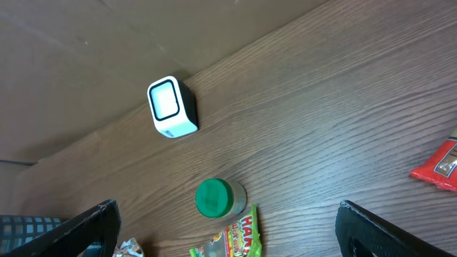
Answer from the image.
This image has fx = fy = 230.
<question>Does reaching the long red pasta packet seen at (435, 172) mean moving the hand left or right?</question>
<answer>right</answer>
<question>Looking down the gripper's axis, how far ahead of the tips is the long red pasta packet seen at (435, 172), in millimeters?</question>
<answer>187</answer>
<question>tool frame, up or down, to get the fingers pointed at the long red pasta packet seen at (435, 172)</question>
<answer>down</answer>
